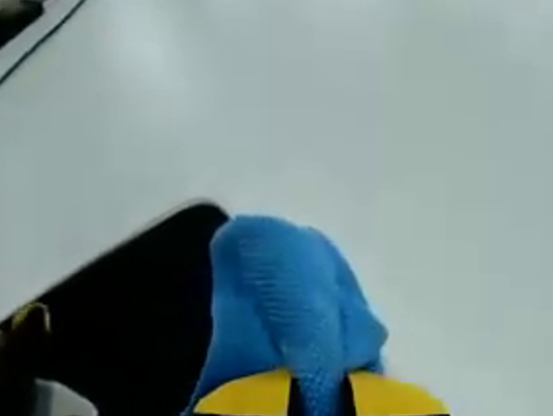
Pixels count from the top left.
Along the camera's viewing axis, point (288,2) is twenty-nine centimetres out.
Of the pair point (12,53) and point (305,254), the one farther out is point (12,53).
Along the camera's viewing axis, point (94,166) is twenty-two centimetres out.
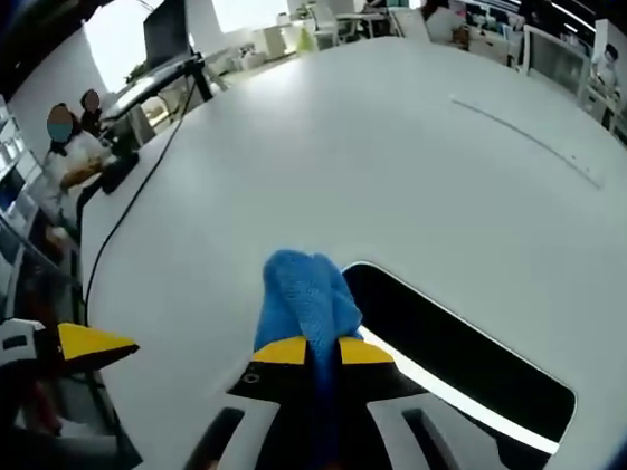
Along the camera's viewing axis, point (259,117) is thirty-two centimetres out.
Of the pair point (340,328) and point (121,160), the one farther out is point (121,160).
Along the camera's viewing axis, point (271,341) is eleven centimetres out.
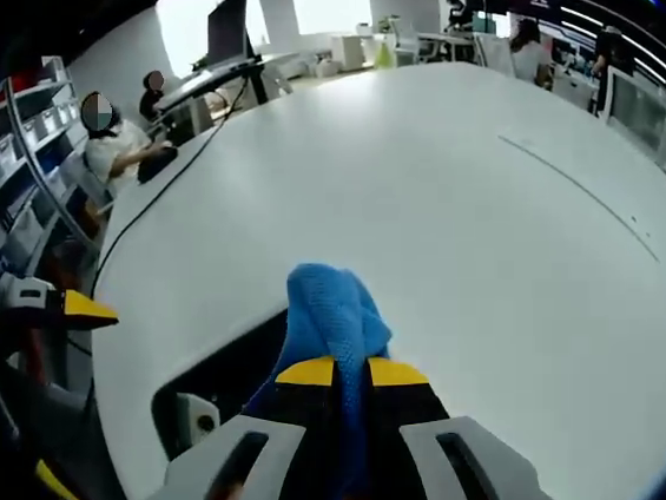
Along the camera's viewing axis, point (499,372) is eleven centimetres out.
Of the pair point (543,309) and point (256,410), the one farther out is point (543,309).
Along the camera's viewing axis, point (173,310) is eighteen centimetres out.
